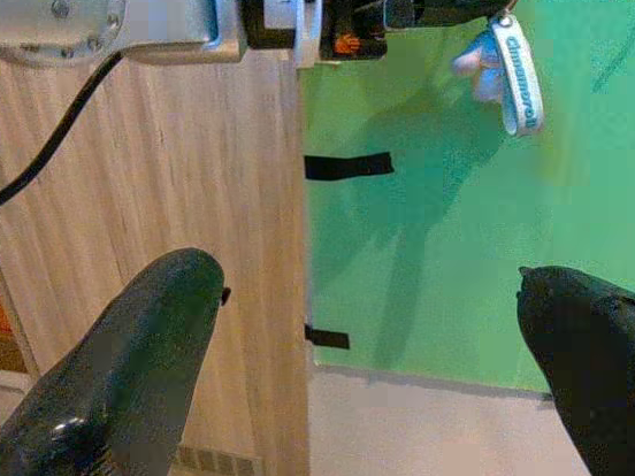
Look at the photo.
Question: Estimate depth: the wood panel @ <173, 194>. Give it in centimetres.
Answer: Approx. 59.9 centimetres.

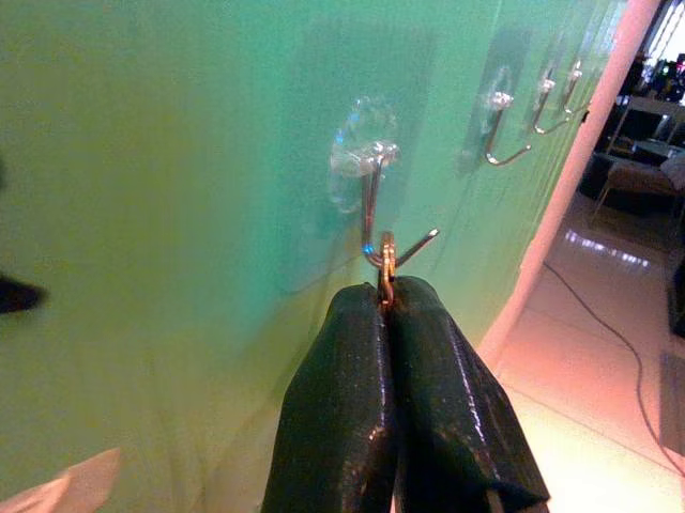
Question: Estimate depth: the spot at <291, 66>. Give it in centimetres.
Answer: Approx. 7.6 centimetres.

